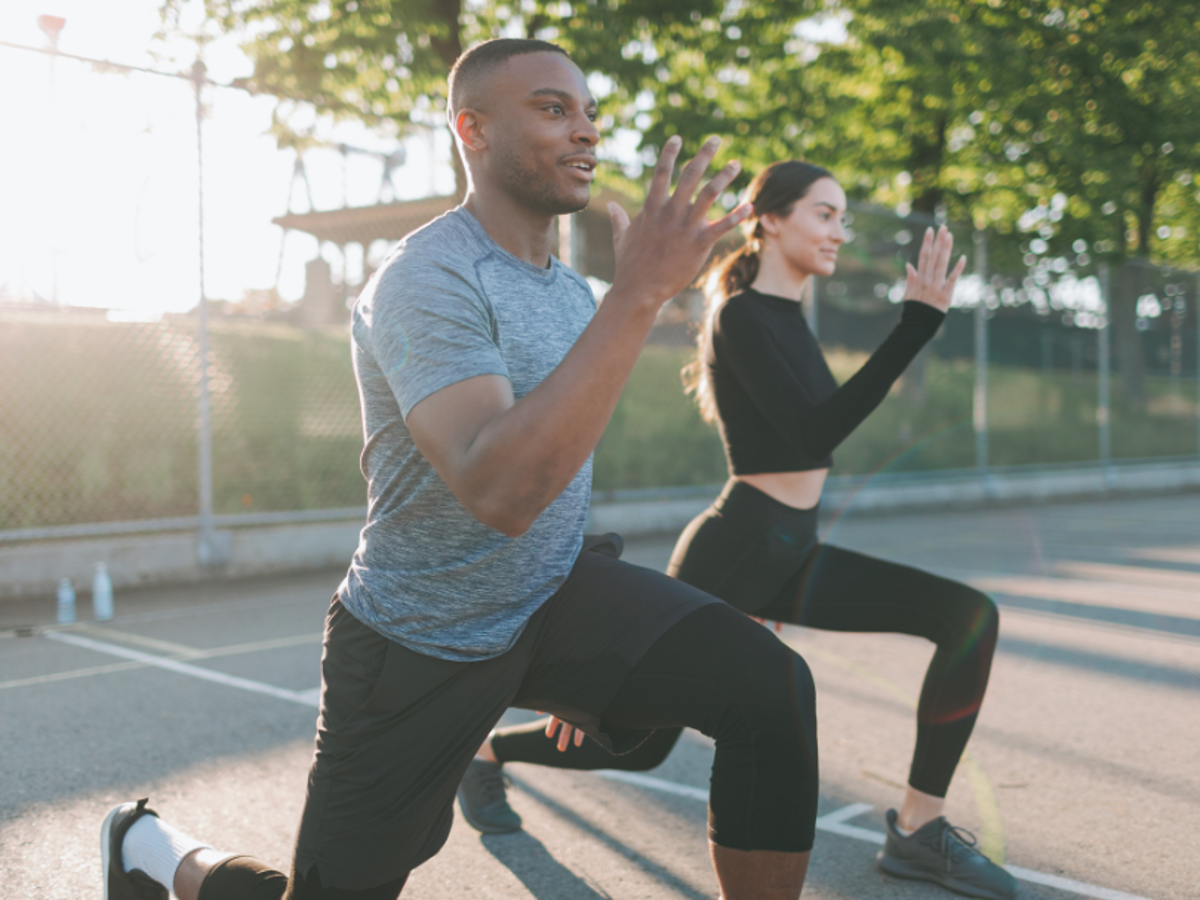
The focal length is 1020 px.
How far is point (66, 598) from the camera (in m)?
6.863
